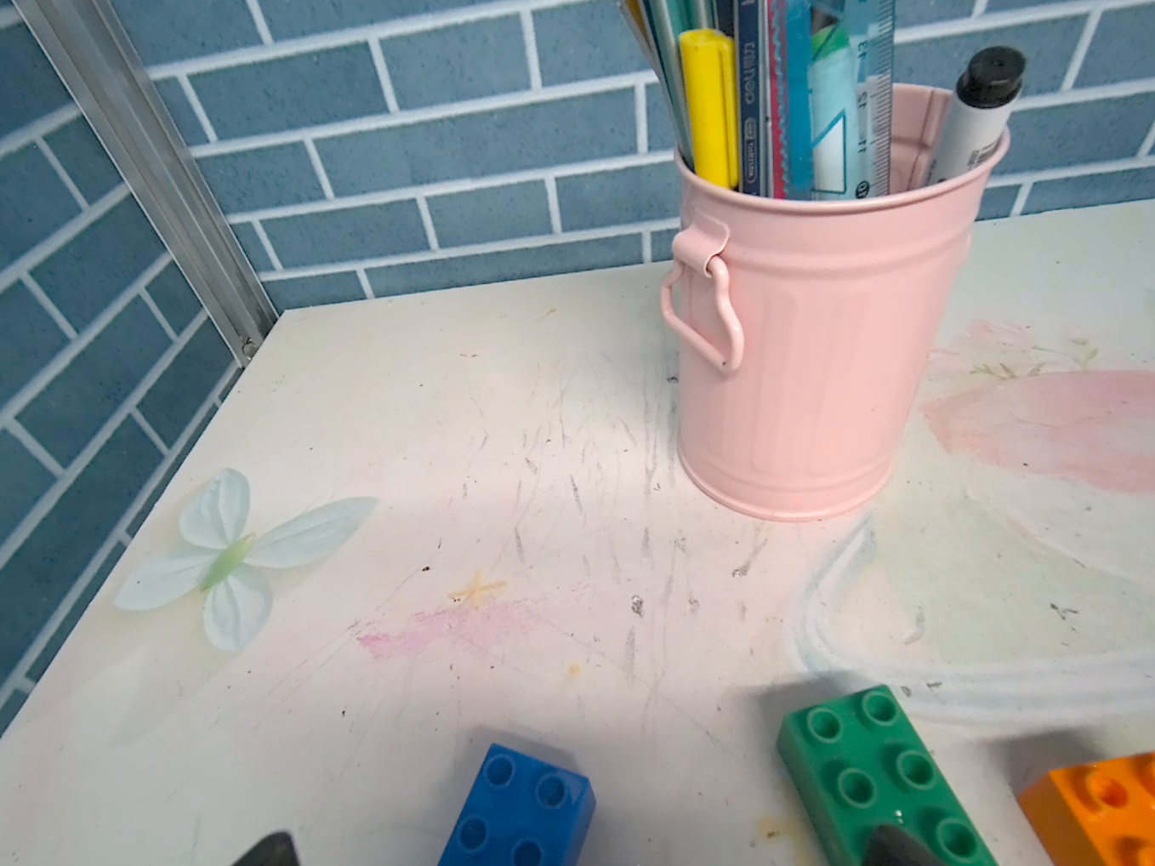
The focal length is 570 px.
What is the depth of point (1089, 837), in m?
0.138
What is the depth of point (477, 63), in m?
0.352
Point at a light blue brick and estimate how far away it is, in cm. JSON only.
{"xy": [488, 214], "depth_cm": 41.3}
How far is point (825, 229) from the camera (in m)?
0.157
